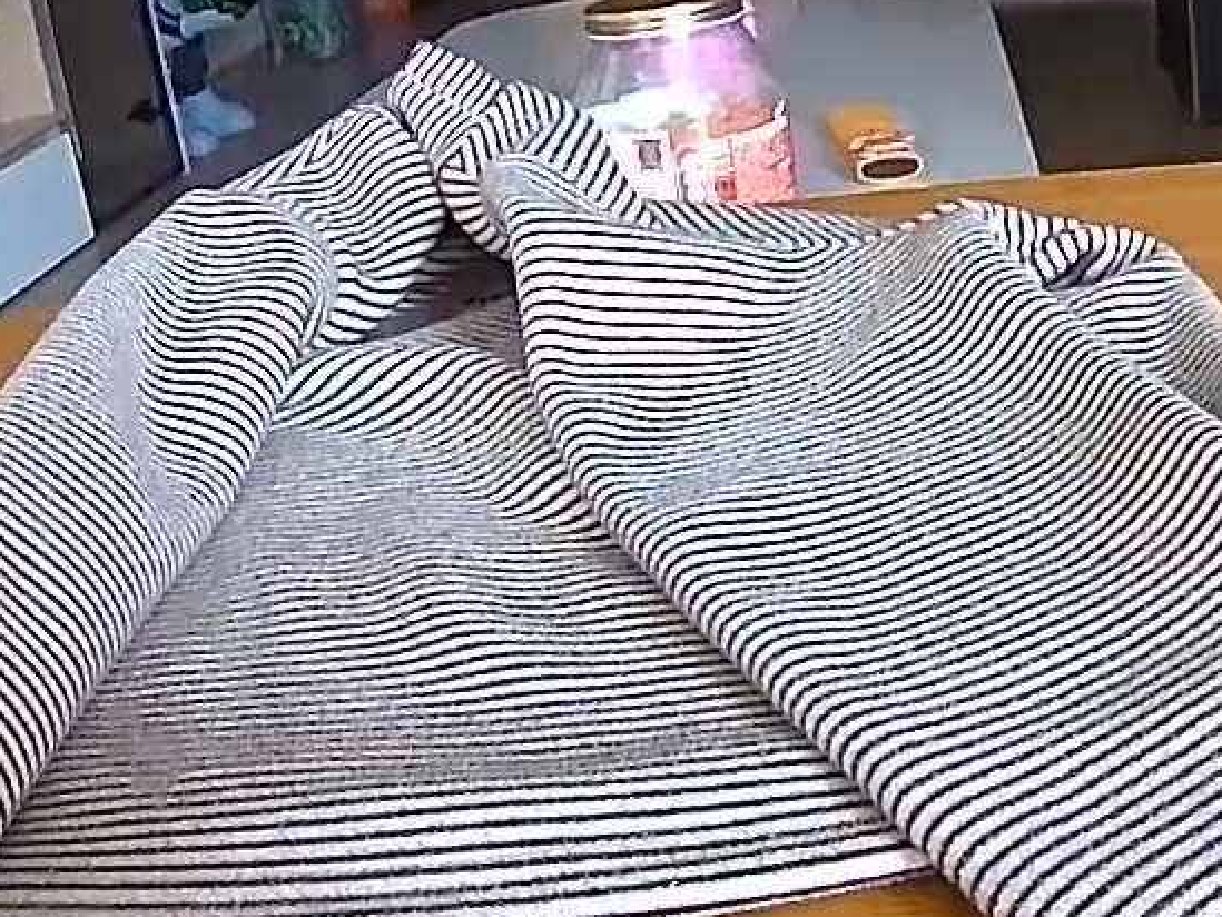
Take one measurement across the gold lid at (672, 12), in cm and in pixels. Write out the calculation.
Actual size: about 8.6 cm
Edges: (583, 26), (744, 2)
Size in pixels = sqrt((744 - 583)^2 + (26 - 2)^2) = 163 px
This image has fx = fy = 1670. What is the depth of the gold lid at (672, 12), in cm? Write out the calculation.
Depth = focal length * actual size / size in pixels = 1670 * 8.6 / 163 = 88.1 cm
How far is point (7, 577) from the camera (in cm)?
27.9
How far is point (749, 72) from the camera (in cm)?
86.0
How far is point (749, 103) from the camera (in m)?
0.859
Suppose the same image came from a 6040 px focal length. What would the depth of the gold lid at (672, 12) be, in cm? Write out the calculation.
Depth = focal length * actual size / size in pixels = 6040 * 8.6 / 163 = 318.7 cm
